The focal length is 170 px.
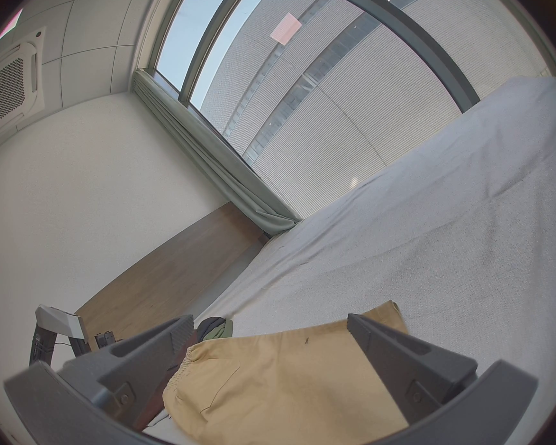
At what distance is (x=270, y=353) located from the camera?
232mm

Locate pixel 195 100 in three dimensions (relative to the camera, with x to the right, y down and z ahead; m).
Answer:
(-0.764, -1.175, 1.284)

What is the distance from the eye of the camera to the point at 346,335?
182mm

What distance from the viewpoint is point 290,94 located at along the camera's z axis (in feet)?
2.962

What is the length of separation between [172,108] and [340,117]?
1.350m

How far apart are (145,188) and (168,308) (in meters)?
0.868

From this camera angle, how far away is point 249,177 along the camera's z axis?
46.87 inches

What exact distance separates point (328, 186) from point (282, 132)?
46.3 cm

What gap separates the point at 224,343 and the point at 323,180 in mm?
1016

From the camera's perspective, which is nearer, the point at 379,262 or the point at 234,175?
the point at 379,262

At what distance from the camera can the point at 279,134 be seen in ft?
3.453

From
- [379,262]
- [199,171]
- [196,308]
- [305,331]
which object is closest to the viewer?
[305,331]

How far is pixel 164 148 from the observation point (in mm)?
1235

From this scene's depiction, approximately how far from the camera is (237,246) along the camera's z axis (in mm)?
1203

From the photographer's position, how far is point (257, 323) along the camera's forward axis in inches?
14.61

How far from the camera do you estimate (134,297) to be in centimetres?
66.4

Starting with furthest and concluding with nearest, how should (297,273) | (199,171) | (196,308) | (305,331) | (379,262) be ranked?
(199,171) → (196,308) → (297,273) → (379,262) → (305,331)

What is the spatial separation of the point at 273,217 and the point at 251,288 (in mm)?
676

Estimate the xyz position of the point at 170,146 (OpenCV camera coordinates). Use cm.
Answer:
(-97.3, -71.2, 128.5)

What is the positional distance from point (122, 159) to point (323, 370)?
1679 millimetres

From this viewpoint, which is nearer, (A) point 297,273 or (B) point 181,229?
(A) point 297,273

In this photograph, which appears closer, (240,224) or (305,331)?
(305,331)

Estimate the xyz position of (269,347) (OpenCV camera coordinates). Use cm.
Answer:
(-1.2, 21.6, 24.4)
